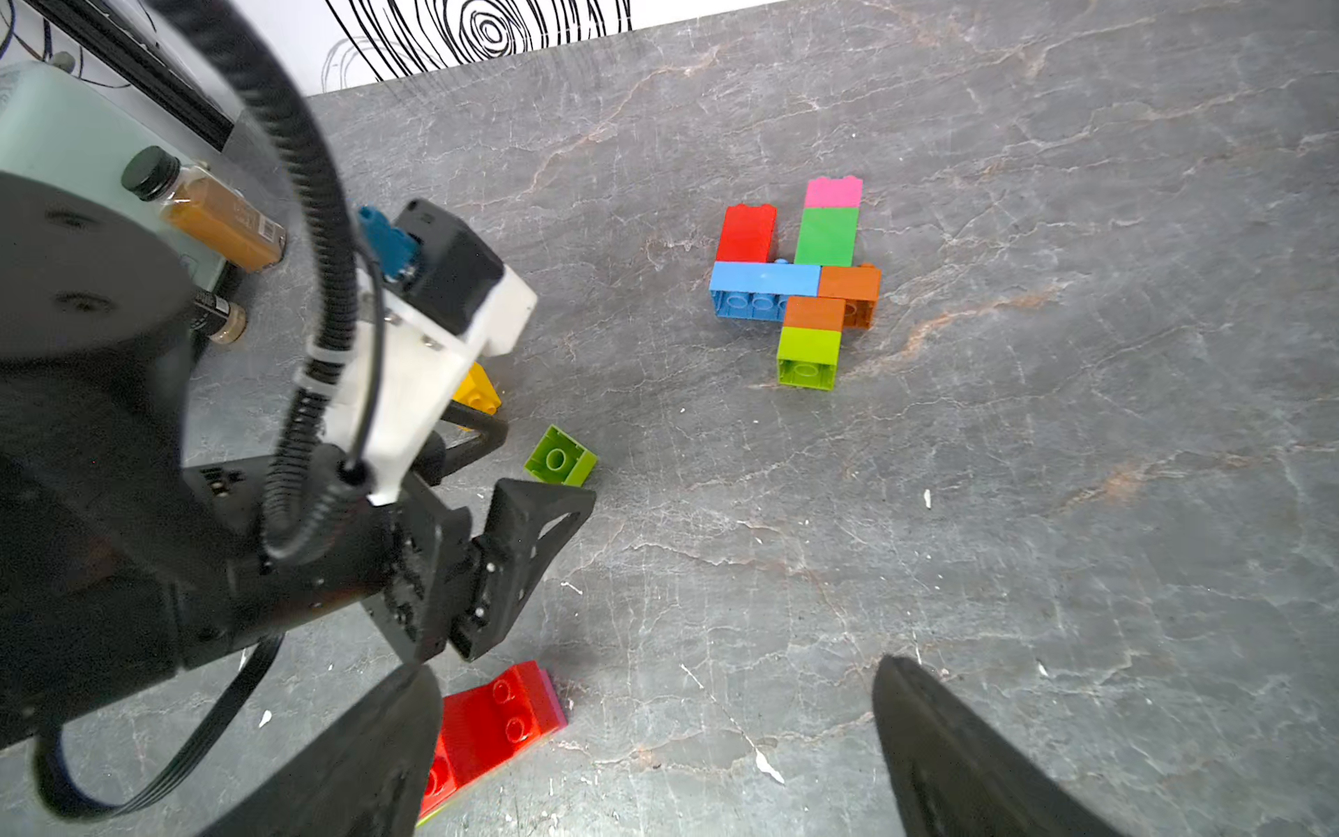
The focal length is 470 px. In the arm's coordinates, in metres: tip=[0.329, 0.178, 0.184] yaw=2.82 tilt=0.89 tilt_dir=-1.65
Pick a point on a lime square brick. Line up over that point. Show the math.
Lime square brick: at (560, 463)
Spot straight below the gripper: (751, 648)
Error right in the image ≈ -0.113 m
Error up in the image ≈ 0.099 m
Image right, in the arm's axes = (cos(yaw), sin(yaw)) = (cos(2.82), sin(2.82)) = (-0.949, 0.316)
Image up, in the arm's axes = (-sin(yaw), cos(yaw)) = (-0.316, -0.949)
Move = error right · image right + error up · image up = -0.113 · (-0.949, 0.316) + 0.099 · (-0.316, -0.949) = (0.076, -0.130) m
Goal = tip + move = (0.329, 0.178) + (0.076, -0.130) = (0.405, 0.048) m
Distance to move = √(0.076² + (-0.130)²) = 0.151 m
Already lined up (within 0.02 m)? 0.151 ≥ 0.02, so no
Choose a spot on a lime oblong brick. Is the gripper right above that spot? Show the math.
Lime oblong brick: at (811, 347)
Spot straight below the gripper: (751, 648)
Error right in the image ≈ 0.047 m
Error up in the image ≈ 0.142 m
Image right, in the arm's axes = (cos(yaw), sin(yaw)) = (cos(2.82), sin(2.82)) = (-0.949, 0.316)
Image up, in the arm's axes = (-sin(yaw), cos(yaw)) = (-0.316, -0.949)
Move = error right · image right + error up · image up = 0.047 · (-0.949, 0.316) + 0.142 · (-0.316, -0.949) = (-0.089, -0.120) m
Goal = tip + move = (0.329, 0.178) + (-0.089, -0.120) = (0.240, 0.058) m
Distance to move = √((-0.089)² + (-0.120)²) = 0.149 m
Lined up (within 0.02 m)? 0.149 ≥ 0.02, so no
